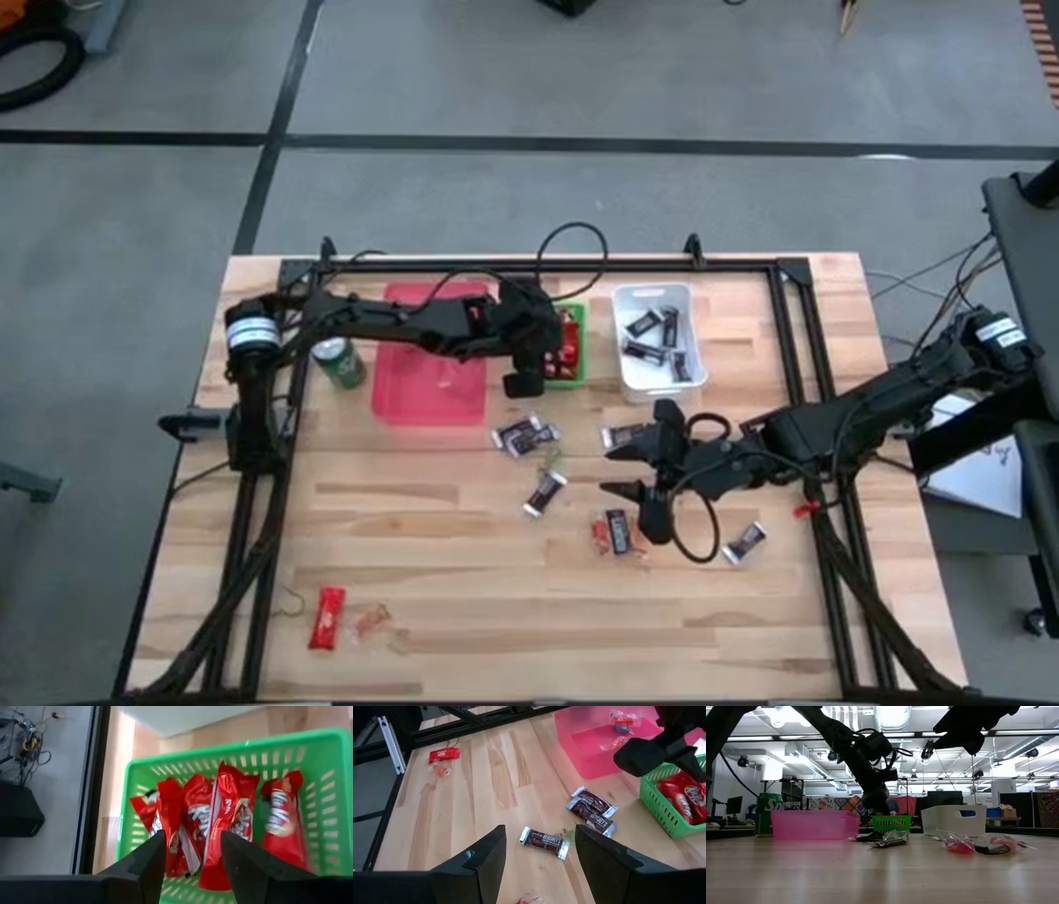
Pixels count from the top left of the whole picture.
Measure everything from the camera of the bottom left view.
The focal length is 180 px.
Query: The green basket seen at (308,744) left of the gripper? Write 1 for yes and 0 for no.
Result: 0
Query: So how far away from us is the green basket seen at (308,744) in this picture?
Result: Approximately 4.0 inches.
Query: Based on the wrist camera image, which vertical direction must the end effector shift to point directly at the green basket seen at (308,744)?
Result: Up.
